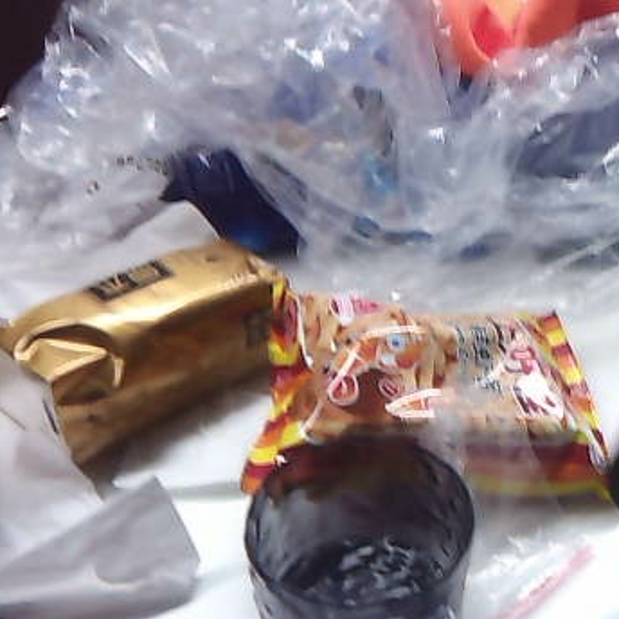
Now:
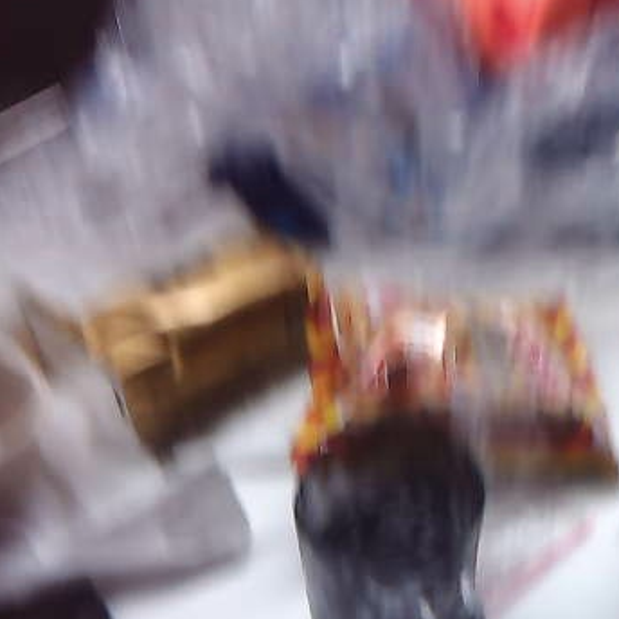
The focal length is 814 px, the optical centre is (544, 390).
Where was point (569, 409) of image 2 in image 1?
[563, 427]
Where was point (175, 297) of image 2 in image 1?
[121, 305]
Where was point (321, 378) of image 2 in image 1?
[283, 394]
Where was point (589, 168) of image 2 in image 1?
[579, 167]
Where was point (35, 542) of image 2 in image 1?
out of view
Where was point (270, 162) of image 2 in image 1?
[233, 164]
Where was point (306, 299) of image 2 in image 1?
[270, 308]
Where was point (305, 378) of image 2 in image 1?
[265, 394]
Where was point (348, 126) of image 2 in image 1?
[318, 114]
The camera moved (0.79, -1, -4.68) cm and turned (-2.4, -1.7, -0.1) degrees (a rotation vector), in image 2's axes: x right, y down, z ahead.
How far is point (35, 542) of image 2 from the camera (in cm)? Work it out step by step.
Match in image 1: out of view, so can't triangulate
Depth ≈ 38.3 cm
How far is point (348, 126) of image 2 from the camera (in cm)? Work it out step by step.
Match in image 1: (318, 114)
Lens distortion: small
Without the rotation = (318, 114) rotated by (2.4, 1.7, 0.1) degrees = (341, 77)
Shift in y = 77 − 126 = -49 px
Pixels from centre = 77 − 390 = -313 px
Depth = (focal length × move down − pixels from centre × move ahead) / shift = (814 × (-1) − (-313) × (-4.68)) / (-49) = (-814 − 1464.84) / (-49) = -2278.84 / (-49) = 46.5 cm
